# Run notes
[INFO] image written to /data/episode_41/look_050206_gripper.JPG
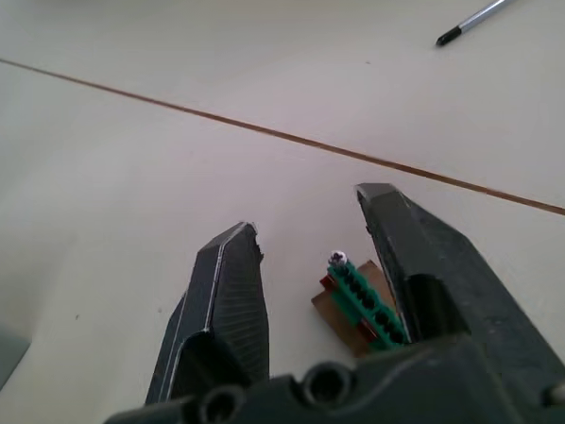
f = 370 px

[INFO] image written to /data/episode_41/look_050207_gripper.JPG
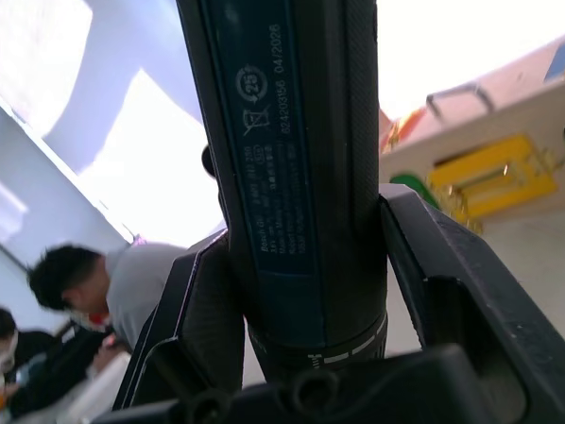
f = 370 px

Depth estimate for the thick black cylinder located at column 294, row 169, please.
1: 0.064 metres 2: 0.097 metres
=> 1
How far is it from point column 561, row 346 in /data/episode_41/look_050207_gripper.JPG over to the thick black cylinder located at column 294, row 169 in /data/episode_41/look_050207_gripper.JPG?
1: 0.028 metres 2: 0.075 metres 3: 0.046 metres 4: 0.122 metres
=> 3
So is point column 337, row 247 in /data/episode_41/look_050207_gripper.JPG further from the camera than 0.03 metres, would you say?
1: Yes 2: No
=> 1
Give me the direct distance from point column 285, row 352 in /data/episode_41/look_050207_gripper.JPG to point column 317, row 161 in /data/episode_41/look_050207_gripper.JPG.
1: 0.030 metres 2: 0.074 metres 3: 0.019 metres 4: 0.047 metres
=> 4
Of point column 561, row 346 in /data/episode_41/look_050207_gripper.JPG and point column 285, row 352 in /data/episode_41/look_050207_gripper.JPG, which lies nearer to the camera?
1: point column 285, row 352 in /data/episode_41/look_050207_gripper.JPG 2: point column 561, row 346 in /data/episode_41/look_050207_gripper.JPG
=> 2
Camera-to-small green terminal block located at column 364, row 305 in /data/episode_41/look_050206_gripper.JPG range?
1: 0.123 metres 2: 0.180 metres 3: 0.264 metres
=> 1
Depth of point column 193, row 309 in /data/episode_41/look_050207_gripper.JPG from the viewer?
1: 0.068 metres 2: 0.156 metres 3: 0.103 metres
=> 1
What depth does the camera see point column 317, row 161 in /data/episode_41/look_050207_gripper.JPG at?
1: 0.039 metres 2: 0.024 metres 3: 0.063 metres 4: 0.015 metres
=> 3
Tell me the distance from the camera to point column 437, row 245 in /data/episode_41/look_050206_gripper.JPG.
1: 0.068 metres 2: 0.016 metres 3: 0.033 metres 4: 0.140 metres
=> 1
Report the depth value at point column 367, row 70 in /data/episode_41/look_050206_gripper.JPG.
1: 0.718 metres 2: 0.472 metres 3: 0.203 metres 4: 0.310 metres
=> 3
